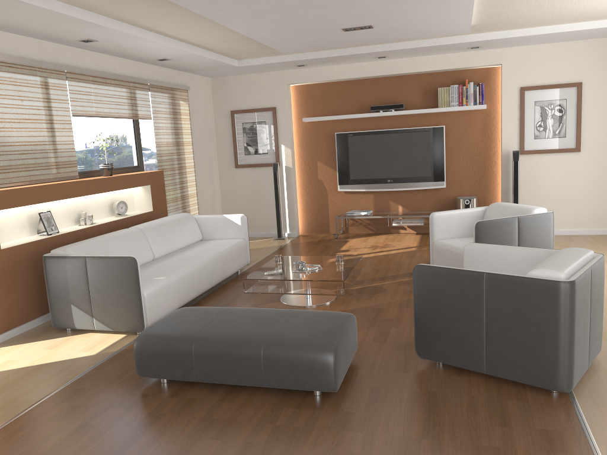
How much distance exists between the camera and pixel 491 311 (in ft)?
9.72

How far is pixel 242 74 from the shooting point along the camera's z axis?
7946 mm

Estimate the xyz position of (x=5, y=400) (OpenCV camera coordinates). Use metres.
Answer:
(-1.81, 1.05, 3.20)

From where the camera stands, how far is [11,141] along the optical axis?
4.47 metres

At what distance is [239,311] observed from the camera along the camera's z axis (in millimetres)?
3513

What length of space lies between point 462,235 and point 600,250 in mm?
1894

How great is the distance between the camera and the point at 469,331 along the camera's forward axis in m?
3.07

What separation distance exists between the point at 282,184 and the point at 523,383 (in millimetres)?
5549

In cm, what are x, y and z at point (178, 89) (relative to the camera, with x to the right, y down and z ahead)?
(-170, -188, 714)

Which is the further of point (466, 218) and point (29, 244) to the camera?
point (466, 218)

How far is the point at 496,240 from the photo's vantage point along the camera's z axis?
4.74 m

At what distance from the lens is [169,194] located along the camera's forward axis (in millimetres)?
6904

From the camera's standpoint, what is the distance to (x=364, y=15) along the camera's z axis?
15.2 feet

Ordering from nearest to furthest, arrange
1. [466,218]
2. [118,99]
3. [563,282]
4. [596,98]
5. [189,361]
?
[563,282] → [189,361] → [466,218] → [118,99] → [596,98]

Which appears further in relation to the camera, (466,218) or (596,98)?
(596,98)

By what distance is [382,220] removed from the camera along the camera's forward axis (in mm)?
8019

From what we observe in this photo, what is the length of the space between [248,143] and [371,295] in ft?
13.4

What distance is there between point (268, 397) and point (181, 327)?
71cm

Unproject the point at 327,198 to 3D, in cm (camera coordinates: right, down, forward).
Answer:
(37, -46, 820)

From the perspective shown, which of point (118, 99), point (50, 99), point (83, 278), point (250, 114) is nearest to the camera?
point (83, 278)

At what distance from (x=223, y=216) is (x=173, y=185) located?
1247mm

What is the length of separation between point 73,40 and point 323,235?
4.47 m
